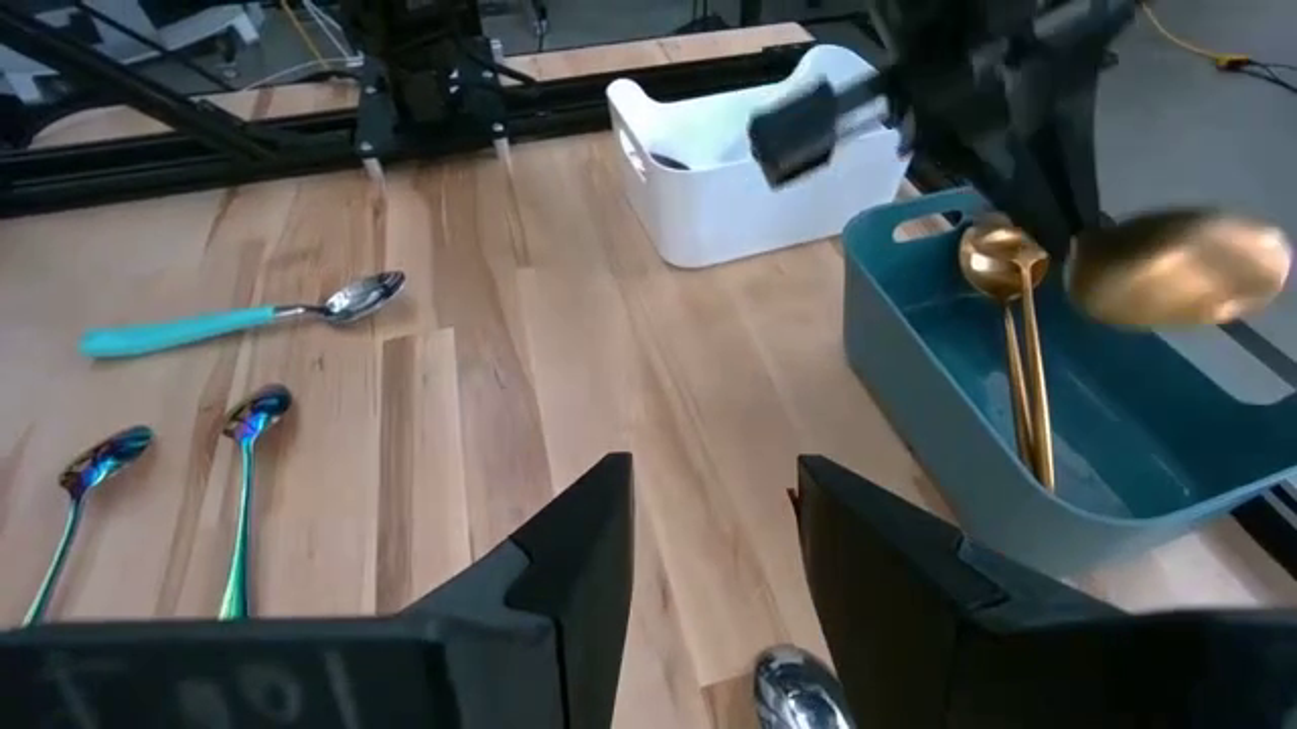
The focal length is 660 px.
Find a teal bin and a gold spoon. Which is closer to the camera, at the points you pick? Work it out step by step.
Teal bin: pixel (1168, 452), depth ~ 33.2 cm
Gold spoon: pixel (1186, 266), depth ~ 21.7 cm
Comparison: 21.7 < 33.2
Closer: gold spoon
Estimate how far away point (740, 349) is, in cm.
40.4
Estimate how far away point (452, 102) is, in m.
0.550
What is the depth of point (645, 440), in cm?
36.0
